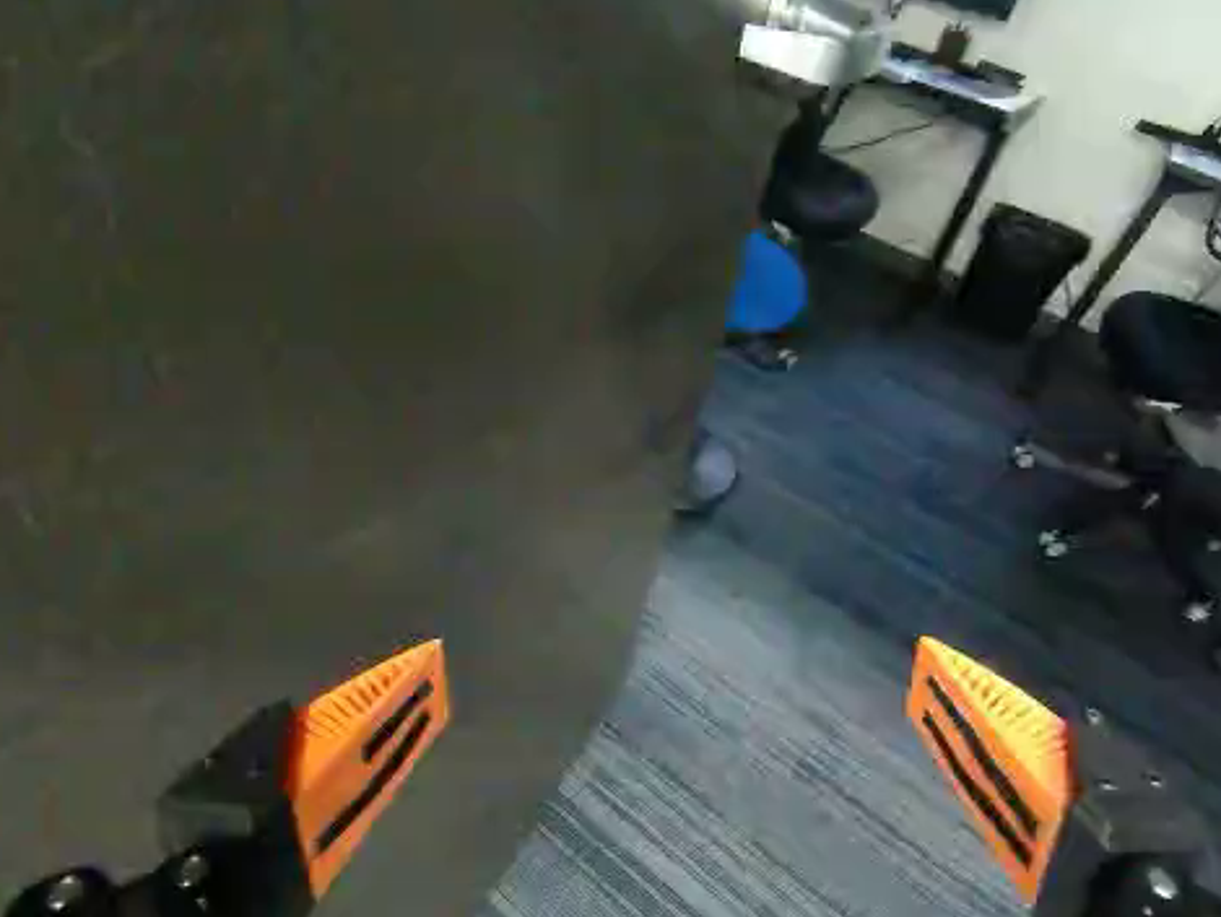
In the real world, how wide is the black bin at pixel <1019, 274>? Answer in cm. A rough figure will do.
31 centimetres

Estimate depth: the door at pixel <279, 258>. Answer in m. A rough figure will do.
0.16 metres

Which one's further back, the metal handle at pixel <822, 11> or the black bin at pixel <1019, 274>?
The black bin

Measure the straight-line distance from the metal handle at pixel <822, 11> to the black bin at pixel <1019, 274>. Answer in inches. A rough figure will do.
94 inches

